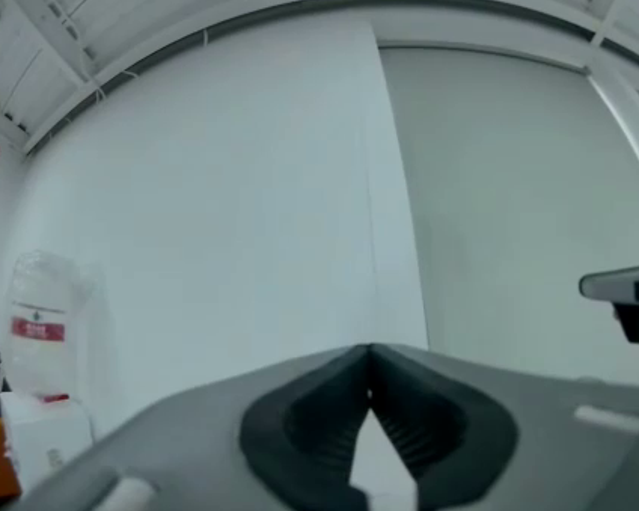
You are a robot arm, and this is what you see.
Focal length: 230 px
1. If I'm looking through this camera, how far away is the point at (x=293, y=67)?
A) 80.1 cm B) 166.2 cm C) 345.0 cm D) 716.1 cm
A
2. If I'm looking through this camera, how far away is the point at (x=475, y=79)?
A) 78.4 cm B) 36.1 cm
A
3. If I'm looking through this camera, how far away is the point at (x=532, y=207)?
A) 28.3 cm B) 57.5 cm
B
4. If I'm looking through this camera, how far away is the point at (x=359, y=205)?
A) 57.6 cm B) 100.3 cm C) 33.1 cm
A
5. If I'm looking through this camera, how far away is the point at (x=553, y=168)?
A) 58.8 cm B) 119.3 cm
A
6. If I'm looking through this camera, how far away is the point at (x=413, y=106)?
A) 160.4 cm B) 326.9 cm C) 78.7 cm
C
